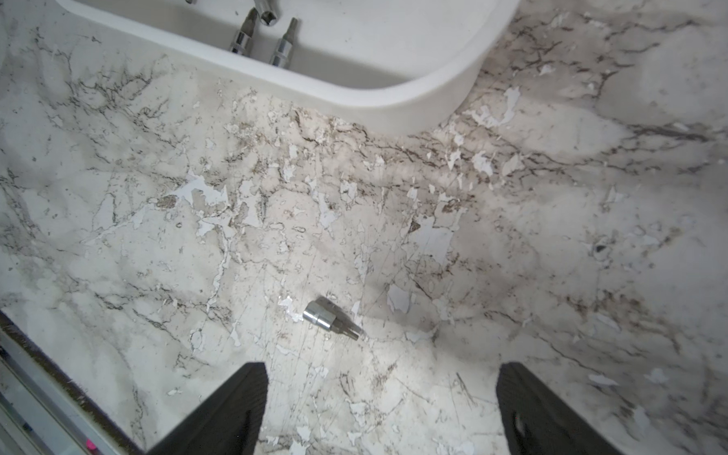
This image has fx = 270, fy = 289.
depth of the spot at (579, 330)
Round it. Approximately 13 cm.
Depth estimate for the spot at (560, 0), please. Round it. Approximately 13 cm.
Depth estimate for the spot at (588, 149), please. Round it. Approximately 13 cm.
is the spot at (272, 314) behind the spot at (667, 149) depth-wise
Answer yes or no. Yes.
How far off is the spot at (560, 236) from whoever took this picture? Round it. Approximately 13 cm.
